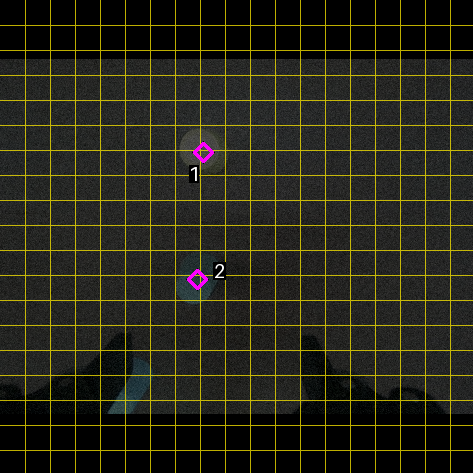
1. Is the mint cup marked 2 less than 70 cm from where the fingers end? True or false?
true
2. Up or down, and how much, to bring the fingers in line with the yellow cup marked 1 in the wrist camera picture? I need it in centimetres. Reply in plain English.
To line the gripper up with the yellow cup marked 1 in its own frame, it must move 15.1 cm up.
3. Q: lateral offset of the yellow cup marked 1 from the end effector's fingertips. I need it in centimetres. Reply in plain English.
Measured left/right from the fingertips, the yellow cup marked 1 sits 3.6 cm to the left.
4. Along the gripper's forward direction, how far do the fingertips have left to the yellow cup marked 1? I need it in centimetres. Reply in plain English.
For the fingertips to be even with the yellow cup marked 1, the arm must advance 26.0 cm.
